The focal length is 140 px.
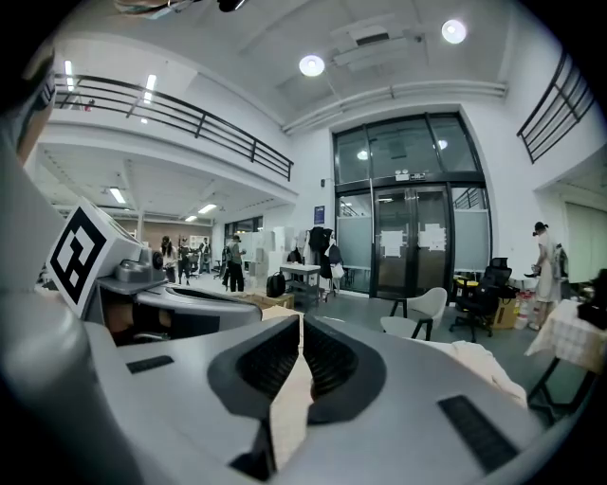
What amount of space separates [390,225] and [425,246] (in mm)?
855

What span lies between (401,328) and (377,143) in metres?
3.972

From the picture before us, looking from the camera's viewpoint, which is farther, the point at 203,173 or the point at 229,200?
the point at 229,200

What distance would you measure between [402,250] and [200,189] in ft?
16.449

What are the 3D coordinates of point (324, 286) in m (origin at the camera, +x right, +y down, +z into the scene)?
(0.490, 0.893, 3.144)

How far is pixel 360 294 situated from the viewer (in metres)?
3.142

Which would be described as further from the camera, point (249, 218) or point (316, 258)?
point (249, 218)

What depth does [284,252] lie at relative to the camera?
357.4 centimetres

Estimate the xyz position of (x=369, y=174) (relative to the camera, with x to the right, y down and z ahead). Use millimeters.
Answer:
(1586, -1733, 3035)

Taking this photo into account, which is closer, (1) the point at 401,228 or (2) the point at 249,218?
(1) the point at 401,228

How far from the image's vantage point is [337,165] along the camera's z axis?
11.580 ft

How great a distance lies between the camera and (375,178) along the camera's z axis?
9.550ft

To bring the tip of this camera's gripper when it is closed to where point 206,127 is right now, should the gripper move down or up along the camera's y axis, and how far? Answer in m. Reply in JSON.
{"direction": "up", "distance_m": 2.303}

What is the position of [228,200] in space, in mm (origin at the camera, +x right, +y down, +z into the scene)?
(-2328, -1454, 4039)

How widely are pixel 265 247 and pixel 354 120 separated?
4.238 m

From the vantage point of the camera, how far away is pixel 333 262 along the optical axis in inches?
112.16

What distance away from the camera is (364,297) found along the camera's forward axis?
118.03 inches

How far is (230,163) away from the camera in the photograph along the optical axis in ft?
7.342

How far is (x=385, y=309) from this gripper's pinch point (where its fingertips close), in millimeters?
2950

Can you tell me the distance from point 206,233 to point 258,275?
3.186 meters

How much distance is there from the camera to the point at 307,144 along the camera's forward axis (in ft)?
11.931

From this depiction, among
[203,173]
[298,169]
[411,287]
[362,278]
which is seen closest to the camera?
[203,173]

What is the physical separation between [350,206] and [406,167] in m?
1.622

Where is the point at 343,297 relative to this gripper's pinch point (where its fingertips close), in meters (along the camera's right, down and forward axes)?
(0.912, 1.081, 2.916)

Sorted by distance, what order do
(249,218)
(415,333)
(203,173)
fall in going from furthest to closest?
(249,218) → (203,173) → (415,333)

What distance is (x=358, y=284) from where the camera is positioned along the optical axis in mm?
3265

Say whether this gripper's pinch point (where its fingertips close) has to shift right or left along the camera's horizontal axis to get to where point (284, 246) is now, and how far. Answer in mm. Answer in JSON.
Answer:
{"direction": "left", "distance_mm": 483}
